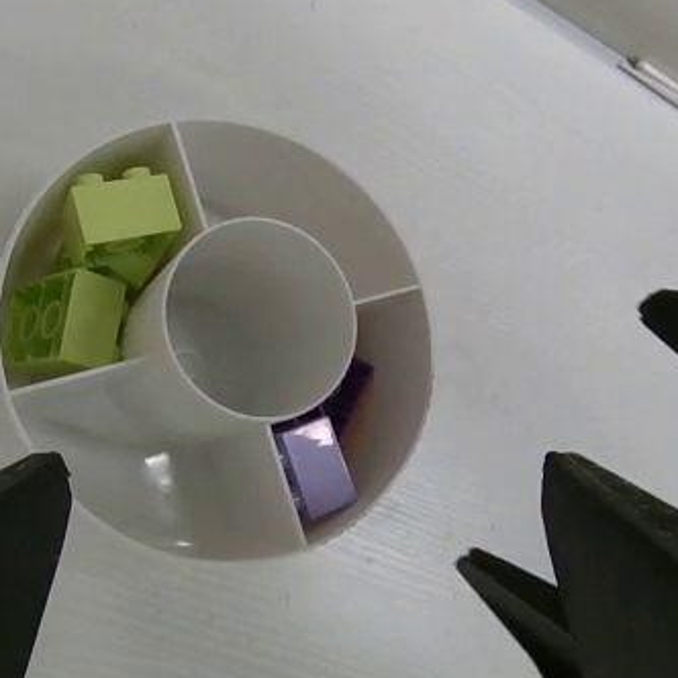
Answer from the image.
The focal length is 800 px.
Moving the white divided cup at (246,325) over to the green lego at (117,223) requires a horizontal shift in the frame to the left.
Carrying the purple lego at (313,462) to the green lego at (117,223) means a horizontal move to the left in the frame.
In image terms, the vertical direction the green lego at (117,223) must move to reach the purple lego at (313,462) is down.
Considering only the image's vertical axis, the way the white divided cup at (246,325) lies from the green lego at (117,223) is down.
